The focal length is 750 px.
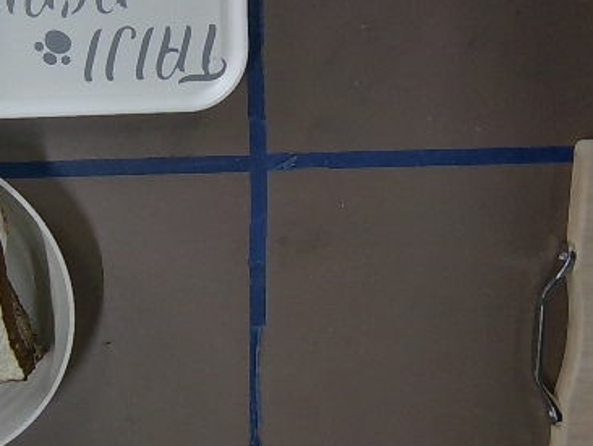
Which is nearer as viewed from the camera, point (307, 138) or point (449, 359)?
point (307, 138)

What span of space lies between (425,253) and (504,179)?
6.5 centimetres

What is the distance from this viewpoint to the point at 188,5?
0.417 m

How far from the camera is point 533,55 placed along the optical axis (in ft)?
1.481

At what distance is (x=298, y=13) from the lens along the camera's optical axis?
1.406ft

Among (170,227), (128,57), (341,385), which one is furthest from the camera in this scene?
(341,385)

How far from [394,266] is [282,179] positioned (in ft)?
0.290

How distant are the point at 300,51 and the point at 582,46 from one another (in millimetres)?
164

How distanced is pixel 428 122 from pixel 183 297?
0.180m

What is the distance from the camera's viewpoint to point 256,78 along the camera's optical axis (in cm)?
43.4

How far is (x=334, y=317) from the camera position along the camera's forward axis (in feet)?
1.550

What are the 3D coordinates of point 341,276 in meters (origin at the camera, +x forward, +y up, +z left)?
(0.467, -0.033, -0.027)

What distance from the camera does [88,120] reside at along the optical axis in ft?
1.401

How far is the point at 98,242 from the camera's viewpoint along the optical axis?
44.5 cm

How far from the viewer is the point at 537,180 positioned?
0.468m

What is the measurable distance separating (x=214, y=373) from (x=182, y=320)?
4.1 cm

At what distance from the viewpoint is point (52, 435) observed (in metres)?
0.468

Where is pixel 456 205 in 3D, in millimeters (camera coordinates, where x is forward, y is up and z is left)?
(466, 11, -95)

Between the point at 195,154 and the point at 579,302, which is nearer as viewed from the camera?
the point at 195,154

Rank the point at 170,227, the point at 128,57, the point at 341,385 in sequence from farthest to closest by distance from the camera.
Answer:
the point at 341,385
the point at 170,227
the point at 128,57

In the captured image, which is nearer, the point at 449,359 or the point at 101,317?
the point at 101,317

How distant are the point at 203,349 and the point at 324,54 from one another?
0.193 m

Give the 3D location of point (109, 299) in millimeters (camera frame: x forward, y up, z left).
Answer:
(453, -47, 114)
